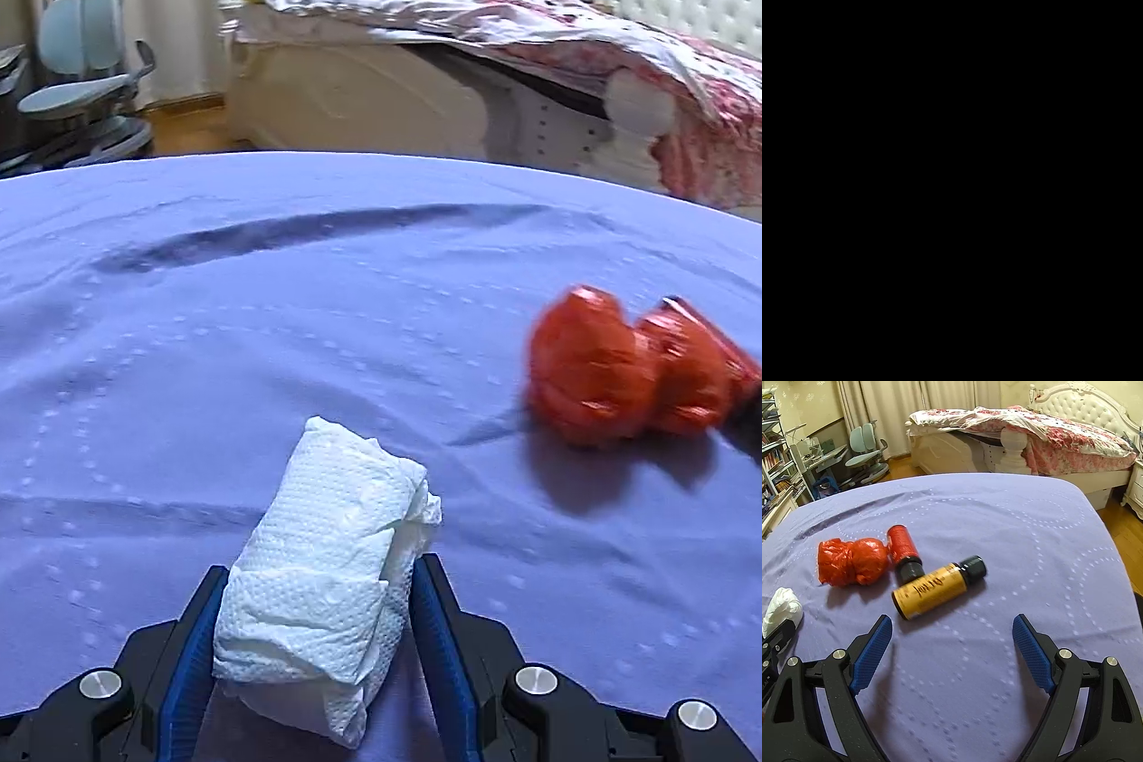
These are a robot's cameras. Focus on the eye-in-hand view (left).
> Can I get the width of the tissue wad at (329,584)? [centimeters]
3 cm.
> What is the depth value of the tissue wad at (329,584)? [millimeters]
95 mm.
